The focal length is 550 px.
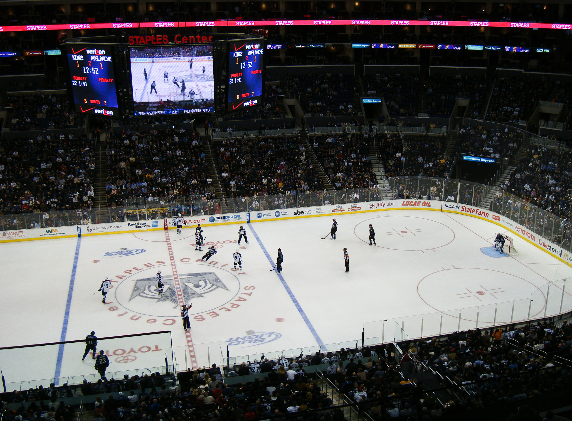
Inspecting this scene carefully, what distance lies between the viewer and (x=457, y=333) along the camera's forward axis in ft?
57.7

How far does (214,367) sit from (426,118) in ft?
106

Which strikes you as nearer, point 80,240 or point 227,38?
point 227,38

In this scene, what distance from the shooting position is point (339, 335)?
2031cm

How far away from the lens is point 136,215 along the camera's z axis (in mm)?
32094

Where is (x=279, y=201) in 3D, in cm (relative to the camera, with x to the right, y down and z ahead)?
(-40, -56, 3397)

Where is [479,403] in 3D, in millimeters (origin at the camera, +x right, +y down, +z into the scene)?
(3345, 3338, 9453)

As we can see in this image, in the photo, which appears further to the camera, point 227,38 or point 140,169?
point 140,169

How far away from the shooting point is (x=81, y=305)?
22906 mm

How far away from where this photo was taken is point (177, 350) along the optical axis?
60.1ft

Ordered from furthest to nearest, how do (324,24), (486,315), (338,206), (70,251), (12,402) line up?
(324,24)
(338,206)
(70,251)
(486,315)
(12,402)

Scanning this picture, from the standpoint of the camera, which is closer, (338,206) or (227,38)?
(227,38)

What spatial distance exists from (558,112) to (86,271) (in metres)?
33.6

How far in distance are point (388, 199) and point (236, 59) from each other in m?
16.4

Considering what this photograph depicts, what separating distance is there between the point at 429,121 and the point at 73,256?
28.1 m

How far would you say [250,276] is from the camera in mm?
25641

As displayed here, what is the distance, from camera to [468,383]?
9734mm

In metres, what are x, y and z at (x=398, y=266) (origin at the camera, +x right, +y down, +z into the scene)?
(5.48, 2.75, 26.59)

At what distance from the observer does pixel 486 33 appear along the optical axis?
4900 cm

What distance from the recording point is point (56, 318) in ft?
71.5

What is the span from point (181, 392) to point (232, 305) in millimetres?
7930

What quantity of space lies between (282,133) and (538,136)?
17.5m

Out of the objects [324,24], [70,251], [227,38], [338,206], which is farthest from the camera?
[324,24]
